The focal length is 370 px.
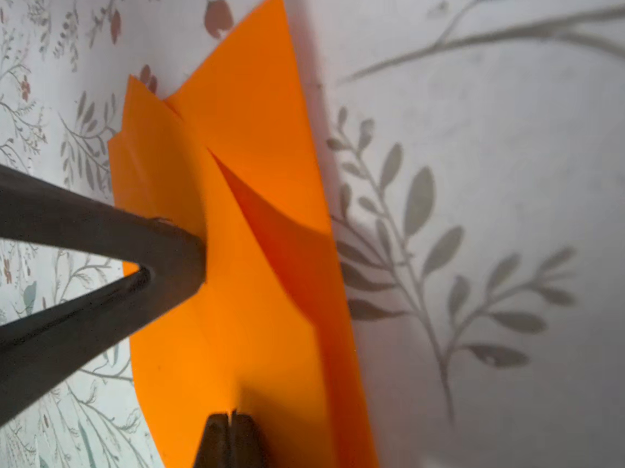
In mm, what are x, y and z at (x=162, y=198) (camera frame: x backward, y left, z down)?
(-112, 49, -11)

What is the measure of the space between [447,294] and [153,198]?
0.295 feet

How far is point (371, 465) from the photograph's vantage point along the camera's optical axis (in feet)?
0.26

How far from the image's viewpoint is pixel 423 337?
0.07 metres

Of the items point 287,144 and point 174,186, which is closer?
point 287,144

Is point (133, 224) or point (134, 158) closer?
point (133, 224)

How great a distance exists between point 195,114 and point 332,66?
42 mm

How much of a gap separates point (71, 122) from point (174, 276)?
10.7 cm

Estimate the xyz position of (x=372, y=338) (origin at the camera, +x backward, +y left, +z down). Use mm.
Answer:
(-79, -11, 20)

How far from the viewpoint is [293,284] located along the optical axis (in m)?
0.09

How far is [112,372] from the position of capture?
0.469 feet

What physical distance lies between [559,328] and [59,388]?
0.22 m

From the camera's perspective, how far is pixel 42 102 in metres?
0.17

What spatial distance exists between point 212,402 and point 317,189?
6.8 cm

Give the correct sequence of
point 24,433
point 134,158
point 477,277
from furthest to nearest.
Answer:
1. point 24,433
2. point 134,158
3. point 477,277

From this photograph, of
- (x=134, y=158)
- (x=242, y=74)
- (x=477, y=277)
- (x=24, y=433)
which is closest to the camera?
(x=477, y=277)

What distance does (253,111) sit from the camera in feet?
0.29

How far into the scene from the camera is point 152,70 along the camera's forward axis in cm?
11.1

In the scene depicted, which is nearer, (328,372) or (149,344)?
(328,372)

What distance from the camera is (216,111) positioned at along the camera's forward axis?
0.307 feet

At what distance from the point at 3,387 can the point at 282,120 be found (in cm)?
8.4

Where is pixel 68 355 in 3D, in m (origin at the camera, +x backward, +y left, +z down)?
(-0.079, 0.059, 0.028)

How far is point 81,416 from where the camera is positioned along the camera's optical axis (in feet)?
0.54
